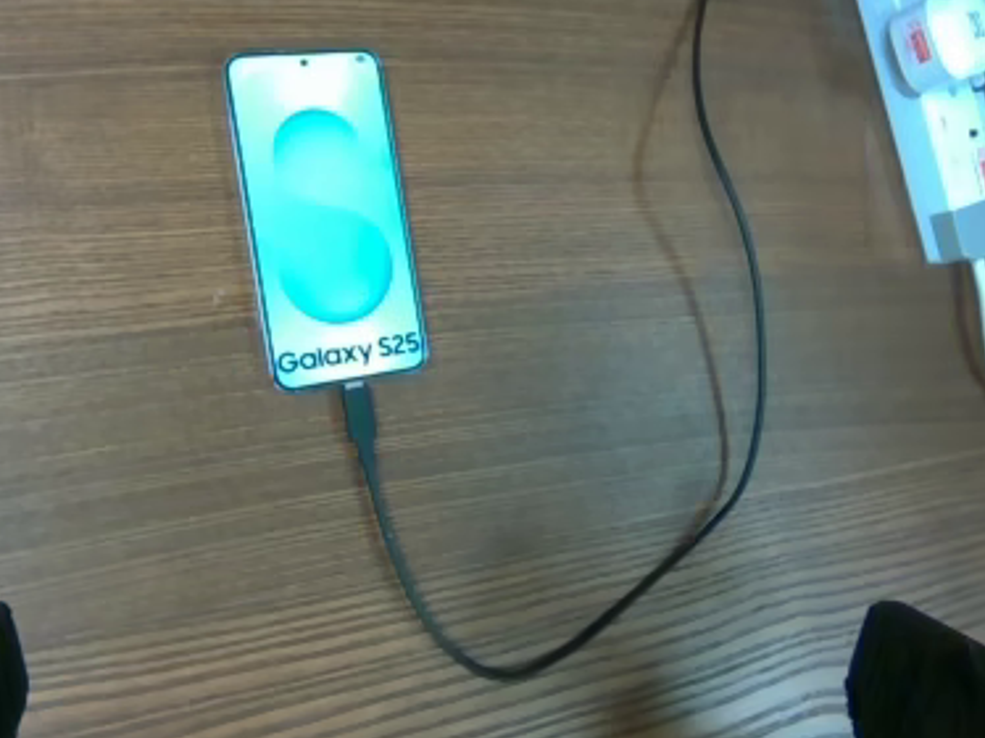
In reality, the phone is 6.9 cm wide.
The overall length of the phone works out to 14.4 cm.
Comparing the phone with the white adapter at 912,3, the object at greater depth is the white adapter.
